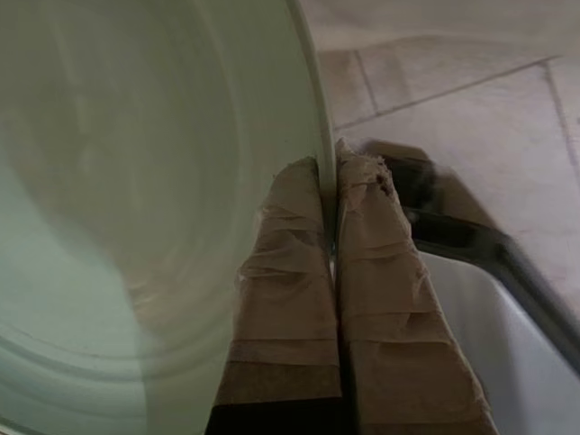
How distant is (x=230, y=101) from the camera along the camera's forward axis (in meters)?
0.14

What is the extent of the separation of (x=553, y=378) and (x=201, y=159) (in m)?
0.38

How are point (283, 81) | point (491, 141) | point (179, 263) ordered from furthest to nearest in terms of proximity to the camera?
point (491, 141) → point (179, 263) → point (283, 81)

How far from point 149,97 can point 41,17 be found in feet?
0.12

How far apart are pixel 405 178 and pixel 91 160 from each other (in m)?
0.44

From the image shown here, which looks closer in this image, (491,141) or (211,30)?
(211,30)

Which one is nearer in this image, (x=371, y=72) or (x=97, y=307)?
(x=97, y=307)

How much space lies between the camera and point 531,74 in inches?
23.26

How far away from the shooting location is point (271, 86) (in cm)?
13.3

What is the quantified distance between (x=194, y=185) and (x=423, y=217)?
14.18 inches

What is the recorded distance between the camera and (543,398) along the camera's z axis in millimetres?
443

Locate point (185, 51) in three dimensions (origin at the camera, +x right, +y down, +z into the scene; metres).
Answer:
(-0.026, -0.041, 0.143)

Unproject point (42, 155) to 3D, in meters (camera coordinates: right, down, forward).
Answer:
(-0.076, -0.019, 0.177)

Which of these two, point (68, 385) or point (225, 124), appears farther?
point (68, 385)

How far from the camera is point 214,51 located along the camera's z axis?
13.8 cm

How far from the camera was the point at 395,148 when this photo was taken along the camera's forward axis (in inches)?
26.78

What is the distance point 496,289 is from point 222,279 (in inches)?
12.23

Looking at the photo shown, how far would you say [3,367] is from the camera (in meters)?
0.19

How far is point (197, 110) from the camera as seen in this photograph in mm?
150

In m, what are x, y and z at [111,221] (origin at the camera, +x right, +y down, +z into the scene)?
(-0.055, 0.001, 0.179)

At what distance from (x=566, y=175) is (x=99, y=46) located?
56.8 centimetres

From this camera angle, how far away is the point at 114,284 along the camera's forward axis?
186mm

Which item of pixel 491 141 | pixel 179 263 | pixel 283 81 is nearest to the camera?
pixel 283 81
